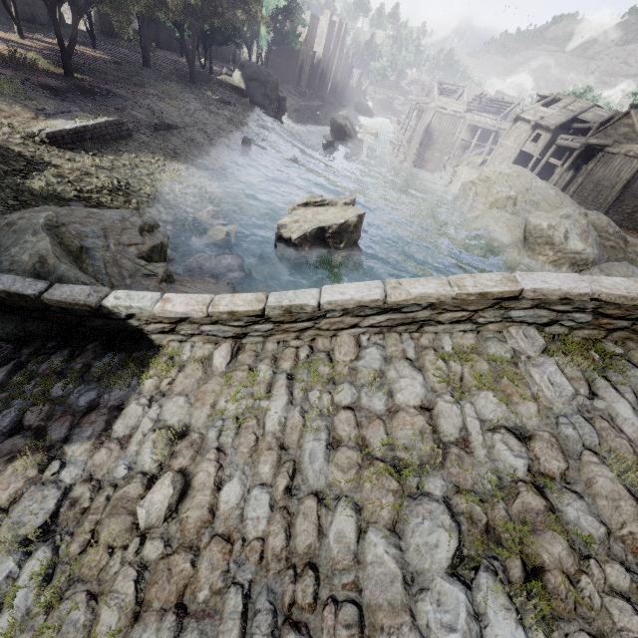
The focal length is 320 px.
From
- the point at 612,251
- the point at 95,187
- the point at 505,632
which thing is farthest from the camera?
the point at 612,251

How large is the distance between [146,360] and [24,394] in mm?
1281

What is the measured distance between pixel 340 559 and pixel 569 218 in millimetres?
22102

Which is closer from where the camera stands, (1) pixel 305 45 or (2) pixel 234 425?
(2) pixel 234 425

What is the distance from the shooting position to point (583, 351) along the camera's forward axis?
11.6 feet

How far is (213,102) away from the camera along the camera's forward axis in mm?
24578

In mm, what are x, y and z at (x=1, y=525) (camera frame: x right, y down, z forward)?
(-2710, 1765, 2723)

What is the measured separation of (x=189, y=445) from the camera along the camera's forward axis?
3.25 meters

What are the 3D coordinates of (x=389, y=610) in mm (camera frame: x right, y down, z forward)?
(454, 1883, 2061)

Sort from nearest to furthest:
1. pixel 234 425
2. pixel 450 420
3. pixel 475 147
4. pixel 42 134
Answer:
pixel 450 420
pixel 234 425
pixel 42 134
pixel 475 147

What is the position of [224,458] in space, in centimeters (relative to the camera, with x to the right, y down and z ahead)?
(-91, 135, 309)

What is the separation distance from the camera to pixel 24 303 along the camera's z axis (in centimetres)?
413

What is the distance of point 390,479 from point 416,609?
813mm

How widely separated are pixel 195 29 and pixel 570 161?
111 feet

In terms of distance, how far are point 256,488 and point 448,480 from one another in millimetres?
1629

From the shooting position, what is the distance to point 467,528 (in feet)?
7.73

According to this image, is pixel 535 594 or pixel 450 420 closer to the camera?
pixel 535 594

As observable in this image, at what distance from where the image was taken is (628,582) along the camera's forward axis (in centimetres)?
205

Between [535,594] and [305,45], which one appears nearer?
[535,594]

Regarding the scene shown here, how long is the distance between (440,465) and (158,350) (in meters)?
3.67

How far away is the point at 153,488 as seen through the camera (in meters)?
2.86

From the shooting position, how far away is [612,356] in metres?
3.63

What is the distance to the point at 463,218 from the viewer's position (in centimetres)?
2672
